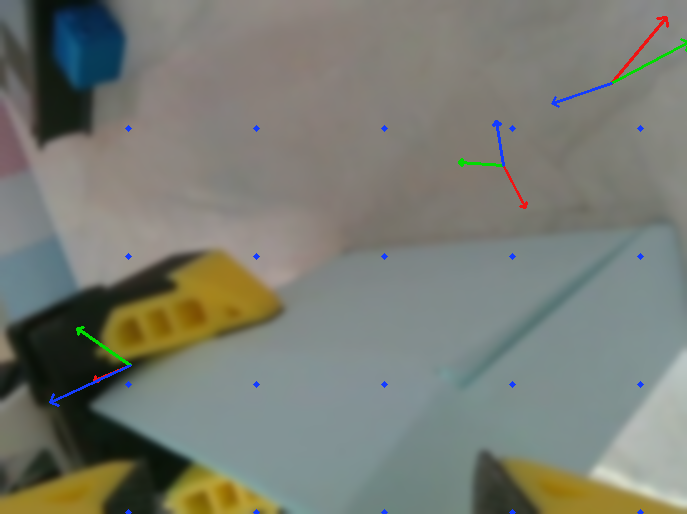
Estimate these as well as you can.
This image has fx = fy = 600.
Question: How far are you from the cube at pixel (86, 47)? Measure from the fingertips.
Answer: approx. 34.9cm

